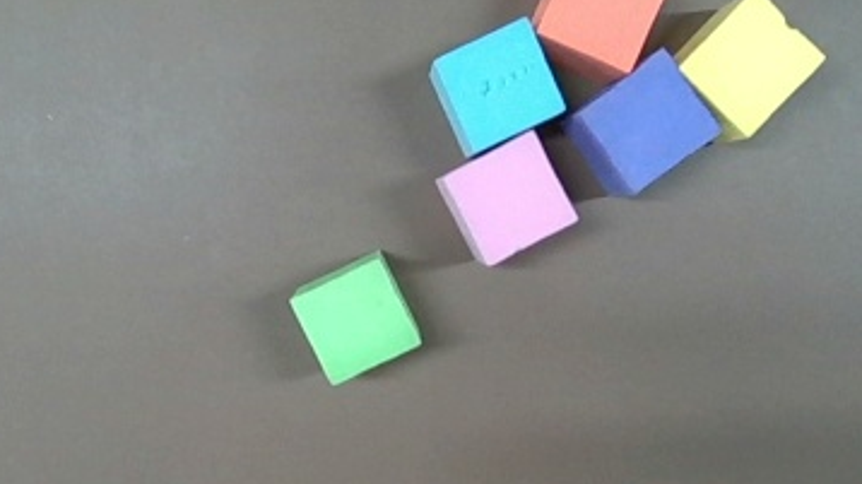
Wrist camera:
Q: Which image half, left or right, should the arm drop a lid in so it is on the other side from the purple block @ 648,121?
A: left
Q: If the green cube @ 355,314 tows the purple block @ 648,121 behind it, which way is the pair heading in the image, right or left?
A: left
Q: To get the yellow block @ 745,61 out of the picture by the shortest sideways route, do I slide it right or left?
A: right
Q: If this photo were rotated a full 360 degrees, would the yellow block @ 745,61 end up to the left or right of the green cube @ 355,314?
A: right
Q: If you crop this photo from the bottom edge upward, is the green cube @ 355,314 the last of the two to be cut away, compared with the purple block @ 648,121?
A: no
